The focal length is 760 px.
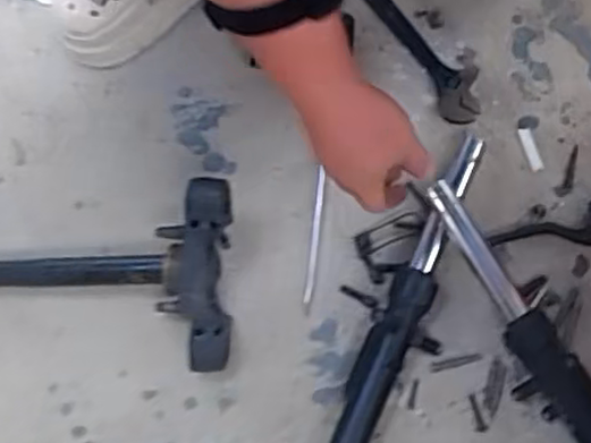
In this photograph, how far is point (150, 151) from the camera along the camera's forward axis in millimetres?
834

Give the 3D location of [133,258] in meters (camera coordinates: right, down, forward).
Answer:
(-0.138, 0.031, 0.770)

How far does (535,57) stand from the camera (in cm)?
76.3

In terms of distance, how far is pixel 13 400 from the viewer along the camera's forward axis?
31.78 inches

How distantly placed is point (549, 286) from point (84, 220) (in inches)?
18.08

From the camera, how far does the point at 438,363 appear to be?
720mm

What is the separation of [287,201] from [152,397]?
21.5 centimetres

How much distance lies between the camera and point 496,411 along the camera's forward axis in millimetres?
697

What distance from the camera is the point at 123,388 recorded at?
786 millimetres

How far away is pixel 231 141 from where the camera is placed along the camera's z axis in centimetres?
82.0

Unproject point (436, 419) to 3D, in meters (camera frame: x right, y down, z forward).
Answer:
(0.133, 0.182, 0.713)

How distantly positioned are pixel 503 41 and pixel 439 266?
25.2 centimetres

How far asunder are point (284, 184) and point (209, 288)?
125mm

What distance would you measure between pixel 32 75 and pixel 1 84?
0.032 meters

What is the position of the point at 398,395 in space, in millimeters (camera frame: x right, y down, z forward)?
(100, 160, 722)

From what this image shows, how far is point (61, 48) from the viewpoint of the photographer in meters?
0.881

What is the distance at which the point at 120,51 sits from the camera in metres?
0.862
